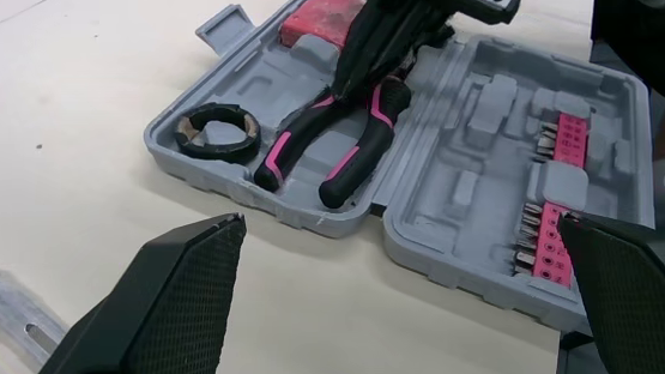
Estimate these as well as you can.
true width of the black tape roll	44 mm
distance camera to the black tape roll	240 mm
